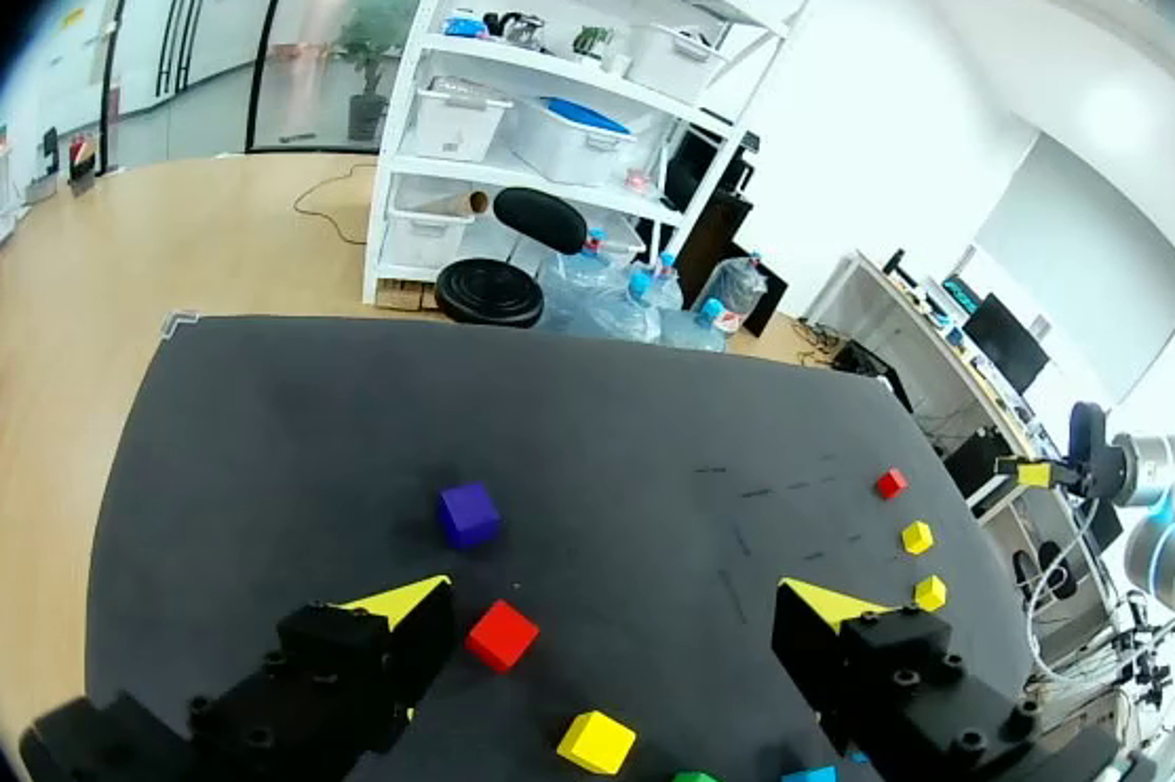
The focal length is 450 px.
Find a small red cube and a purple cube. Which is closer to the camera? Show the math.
Small red cube: at (498, 639), depth ≈ 21.9 cm
Purple cube: at (471, 519), depth ≈ 26.2 cm
Compare the depths: 21.9 < 26.2
Closer to the camera: small red cube
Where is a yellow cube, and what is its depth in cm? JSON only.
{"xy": [598, 740], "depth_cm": 19.8}
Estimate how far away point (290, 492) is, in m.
0.239
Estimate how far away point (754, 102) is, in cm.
120.0
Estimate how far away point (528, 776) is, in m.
0.192
